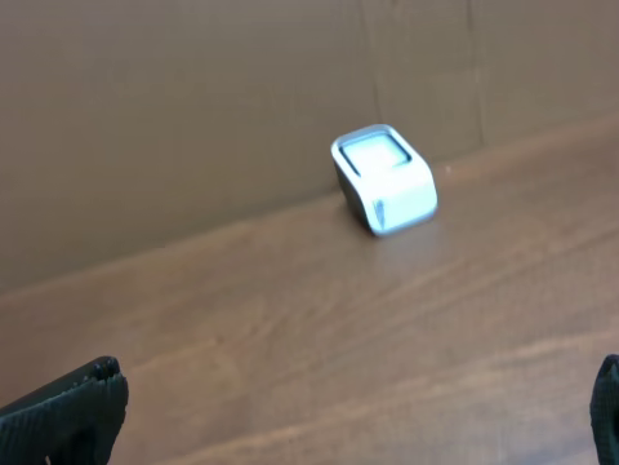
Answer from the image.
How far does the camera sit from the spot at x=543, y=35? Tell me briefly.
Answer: About 0.566 m from the camera.
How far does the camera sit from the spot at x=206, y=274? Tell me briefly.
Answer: About 0.528 m from the camera.
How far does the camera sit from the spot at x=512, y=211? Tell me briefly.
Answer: About 0.460 m from the camera.
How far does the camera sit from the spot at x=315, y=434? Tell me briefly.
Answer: About 0.288 m from the camera.
